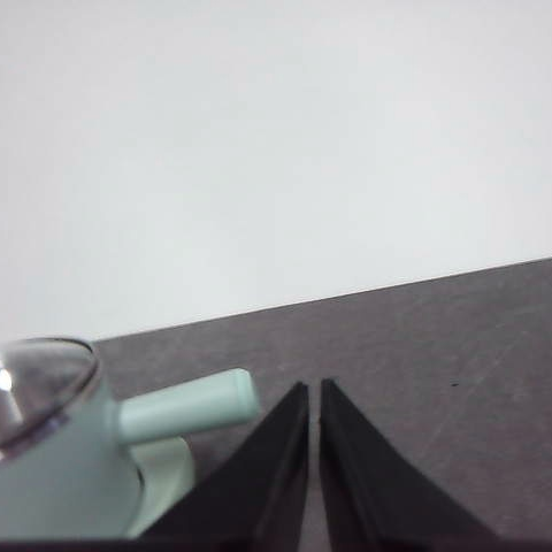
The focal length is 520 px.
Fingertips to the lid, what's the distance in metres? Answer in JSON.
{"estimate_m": 0.270}
